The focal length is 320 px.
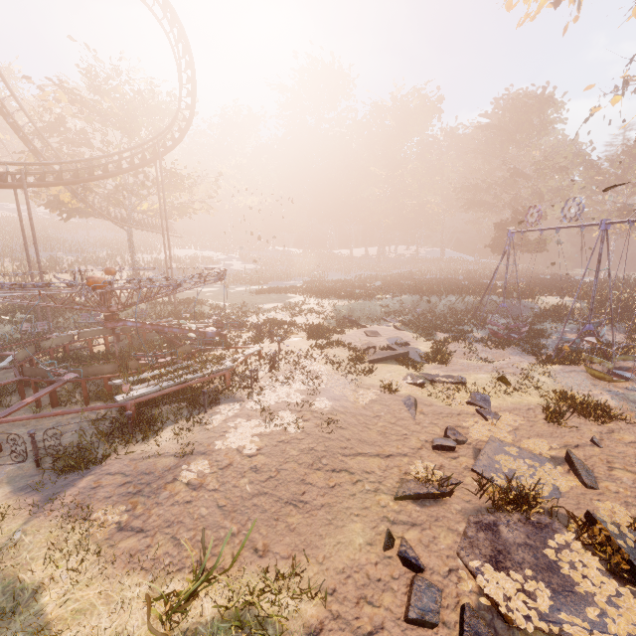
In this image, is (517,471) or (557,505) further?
(517,471)

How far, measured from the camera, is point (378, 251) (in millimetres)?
75875

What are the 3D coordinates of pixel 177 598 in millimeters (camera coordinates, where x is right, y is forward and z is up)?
(-1936, 4379, -3866)

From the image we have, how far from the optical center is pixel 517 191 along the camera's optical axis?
173 ft

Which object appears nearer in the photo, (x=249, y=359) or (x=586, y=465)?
(x=586, y=465)

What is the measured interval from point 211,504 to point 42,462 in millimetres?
4950

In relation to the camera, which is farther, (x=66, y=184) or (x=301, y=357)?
(x=66, y=184)

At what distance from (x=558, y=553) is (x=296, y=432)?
5669 mm

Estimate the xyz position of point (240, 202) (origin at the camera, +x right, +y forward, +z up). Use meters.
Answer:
(-16.65, 68.75, 25.03)

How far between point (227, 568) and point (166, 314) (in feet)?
68.0

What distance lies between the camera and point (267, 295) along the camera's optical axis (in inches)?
1229

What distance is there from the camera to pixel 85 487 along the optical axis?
6629mm

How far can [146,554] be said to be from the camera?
5309mm

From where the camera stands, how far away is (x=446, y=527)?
5965mm

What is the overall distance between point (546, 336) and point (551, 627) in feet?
61.7

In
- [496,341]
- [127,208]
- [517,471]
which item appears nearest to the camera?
[517,471]

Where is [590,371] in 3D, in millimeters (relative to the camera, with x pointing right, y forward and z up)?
(10689, 12461, -2083)

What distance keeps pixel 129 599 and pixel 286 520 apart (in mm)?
2647

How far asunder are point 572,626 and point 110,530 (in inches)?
285

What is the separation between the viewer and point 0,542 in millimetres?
5398

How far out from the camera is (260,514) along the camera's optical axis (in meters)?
6.22

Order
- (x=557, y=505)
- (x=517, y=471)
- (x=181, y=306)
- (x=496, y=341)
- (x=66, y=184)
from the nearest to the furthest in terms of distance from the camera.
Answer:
(x=557, y=505), (x=517, y=471), (x=496, y=341), (x=66, y=184), (x=181, y=306)

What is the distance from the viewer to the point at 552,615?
4320 millimetres
